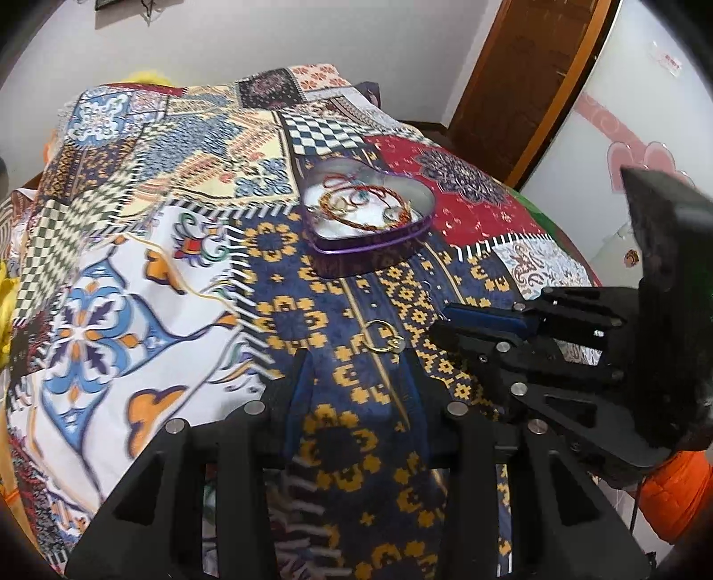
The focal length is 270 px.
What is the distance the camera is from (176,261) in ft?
0.463

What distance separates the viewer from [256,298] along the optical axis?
5.92 inches

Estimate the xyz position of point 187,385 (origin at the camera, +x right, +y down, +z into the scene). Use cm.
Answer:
(-7.2, 4.1, 9.4)

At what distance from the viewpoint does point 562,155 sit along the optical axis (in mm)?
783

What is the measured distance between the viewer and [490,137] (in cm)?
149.5

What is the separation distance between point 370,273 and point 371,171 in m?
0.089

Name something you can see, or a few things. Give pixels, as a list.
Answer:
- gold ring [381,337]

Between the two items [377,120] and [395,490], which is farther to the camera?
[377,120]

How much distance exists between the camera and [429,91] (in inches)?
61.19

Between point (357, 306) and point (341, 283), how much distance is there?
0.77 inches

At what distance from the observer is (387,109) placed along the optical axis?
1569 millimetres

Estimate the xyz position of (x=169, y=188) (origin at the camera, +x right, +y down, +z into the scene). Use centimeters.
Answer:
(-14.7, -7.6, 16.6)

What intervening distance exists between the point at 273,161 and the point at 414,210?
147mm

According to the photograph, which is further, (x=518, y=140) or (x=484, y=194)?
(x=518, y=140)

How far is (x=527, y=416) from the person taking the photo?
3.37 inches

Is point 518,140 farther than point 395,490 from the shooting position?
Yes

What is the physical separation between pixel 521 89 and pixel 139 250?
1.924 meters

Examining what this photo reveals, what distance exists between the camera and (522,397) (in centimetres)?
8.9
